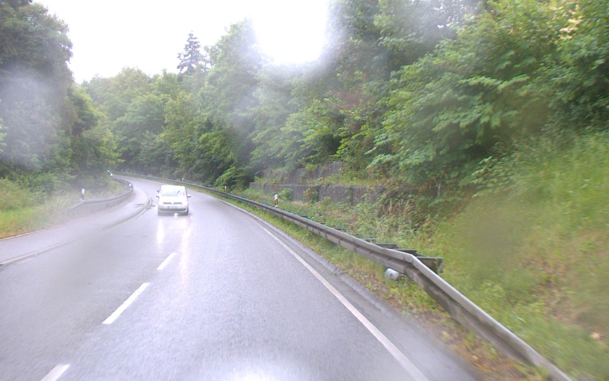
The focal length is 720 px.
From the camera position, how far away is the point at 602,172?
11449mm

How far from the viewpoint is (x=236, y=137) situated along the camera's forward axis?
236 feet

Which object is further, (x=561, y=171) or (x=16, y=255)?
(x=16, y=255)

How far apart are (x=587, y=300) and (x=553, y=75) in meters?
6.77

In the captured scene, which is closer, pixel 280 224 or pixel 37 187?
pixel 280 224

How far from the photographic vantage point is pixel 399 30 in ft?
81.1

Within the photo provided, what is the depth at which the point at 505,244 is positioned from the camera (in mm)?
12067

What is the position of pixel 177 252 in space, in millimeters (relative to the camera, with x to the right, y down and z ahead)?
(-3339, 1550, 18932)

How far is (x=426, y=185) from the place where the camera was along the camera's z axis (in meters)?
16.4

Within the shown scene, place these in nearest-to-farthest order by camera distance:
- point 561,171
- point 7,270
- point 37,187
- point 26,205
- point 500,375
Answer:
point 500,375 → point 561,171 → point 7,270 → point 26,205 → point 37,187

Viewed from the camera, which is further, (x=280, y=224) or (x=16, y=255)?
(x=280, y=224)

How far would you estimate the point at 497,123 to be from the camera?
1500 centimetres

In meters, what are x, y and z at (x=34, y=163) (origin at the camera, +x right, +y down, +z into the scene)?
(-16.25, -1.56, 43.04)

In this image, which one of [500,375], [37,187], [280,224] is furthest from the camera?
[37,187]

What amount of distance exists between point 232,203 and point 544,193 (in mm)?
49090

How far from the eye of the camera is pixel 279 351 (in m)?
7.13

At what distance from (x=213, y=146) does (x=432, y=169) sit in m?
56.9

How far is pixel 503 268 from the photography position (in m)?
11.3

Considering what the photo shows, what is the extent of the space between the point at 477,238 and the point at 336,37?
14.3 metres

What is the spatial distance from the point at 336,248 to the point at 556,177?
6.03m

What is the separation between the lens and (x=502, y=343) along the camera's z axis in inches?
264

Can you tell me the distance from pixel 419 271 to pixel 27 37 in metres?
44.5

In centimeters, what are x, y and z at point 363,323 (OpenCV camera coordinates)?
(72, 154, 887)
